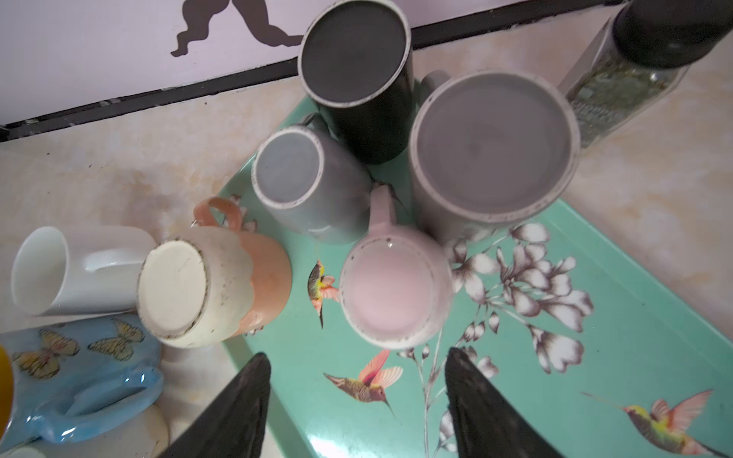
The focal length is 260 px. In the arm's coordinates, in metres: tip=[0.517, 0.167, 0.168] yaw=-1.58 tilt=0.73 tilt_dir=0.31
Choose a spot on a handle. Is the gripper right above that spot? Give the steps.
Handle: at (65, 423)
Spot straight below the gripper: (375, 339)
Gap right in the image ≈ -0.241 m
Gap up in the image ≈ -0.070 m
Image right, in the arm's axes = (cos(yaw), sin(yaw)) = (cos(-1.58), sin(-1.58)) = (-0.009, -1.000)
Image up, in the arm's axes = (-sin(yaw), cos(yaw)) = (1.000, -0.009)
Move = gap right · image right + gap up · image up = -0.241 · (-0.009, -1.000) + (-0.070) · (1.000, -0.009) = (-0.068, 0.242) m
New position = tip + move = (0.517, 0.167) + (-0.068, 0.242) = (0.449, 0.409) m
Distance to move = √((-0.068)² + 0.242²) = 0.251 m
Lined up (within 0.02 m)? 0.251 ≥ 0.02, so no
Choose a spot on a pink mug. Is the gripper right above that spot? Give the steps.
Pink mug: at (395, 290)
Spot straight below the gripper: (375, 339)
Gap right in the image ≈ 0.012 m
Gap up in the image ≈ 0.023 m
Image right, in the arm's axes = (cos(yaw), sin(yaw)) = (cos(-1.58), sin(-1.58)) = (-0.009, -1.000)
Image up, in the arm's axes = (-sin(yaw), cos(yaw)) = (1.000, -0.009)
Move = gap right · image right + gap up · image up = 0.012 · (-0.009, -1.000) + 0.023 · (1.000, -0.009) = (0.023, -0.012) m
New position = tip + move = (0.517, 0.167) + (0.023, -0.012) = (0.540, 0.155) m
Distance to move = √(0.023² + (-0.012)²) = 0.026 m
Lined up (within 0.02 m)? 0.026 ≥ 0.02, so no
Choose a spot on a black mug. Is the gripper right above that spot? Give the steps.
Black mug: at (355, 61)
Spot straight below the gripper: (375, 339)
Gap right in the image ≈ -0.009 m
Gap up in the image ≈ 0.161 m
Image right, in the arm's axes = (cos(yaw), sin(yaw)) = (cos(-1.58), sin(-1.58)) = (-0.009, -1.000)
Image up, in the arm's axes = (-sin(yaw), cos(yaw)) = (1.000, -0.009)
Move = gap right · image right + gap up · image up = -0.009 · (-0.009, -1.000) + 0.161 · (1.000, -0.009) = (0.161, 0.008) m
New position = tip + move = (0.517, 0.167) + (0.161, 0.008) = (0.678, 0.175) m
Distance to move = √(0.161² + 0.008²) = 0.161 m
Lined up (within 0.02 m)? 0.161 ≥ 0.02, so no
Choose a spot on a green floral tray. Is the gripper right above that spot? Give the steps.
Green floral tray: at (576, 331)
Spot straight below the gripper: (375, 339)
Gap right in the image ≈ 0.135 m
Gap up in the image ≈ -0.009 m, ignoring height (the point only appears above the landing spot because of the viewpoint)
Image right, in the arm's axes = (cos(yaw), sin(yaw)) = (cos(-1.58), sin(-1.58)) = (-0.009, -1.000)
Image up, in the arm's axes = (-sin(yaw), cos(yaw)) = (1.000, -0.009)
Move = gap right · image right + gap up · image up = 0.135 · (-0.009, -1.000) + (-0.009) · (1.000, -0.009) = (-0.010, -0.135) m
New position = tip + move = (0.517, 0.167) + (-0.010, -0.135) = (0.507, 0.032) m
Distance to move = √((-0.010)² + (-0.135)²) = 0.135 m
Lined up (within 0.02 m)? 0.135 ≥ 0.02, so no
